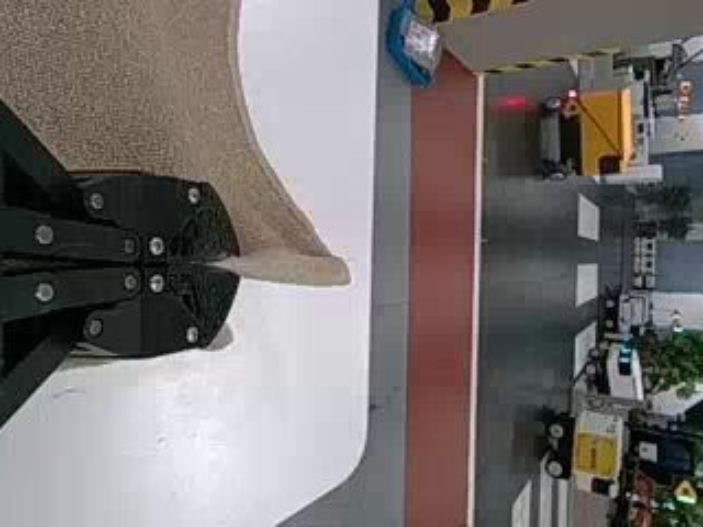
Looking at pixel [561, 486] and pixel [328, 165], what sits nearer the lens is pixel [328, 165].
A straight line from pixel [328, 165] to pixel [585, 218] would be 689 cm long.
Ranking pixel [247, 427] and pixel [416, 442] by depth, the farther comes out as pixel [416, 442].
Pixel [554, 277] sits 500 cm from the camera.
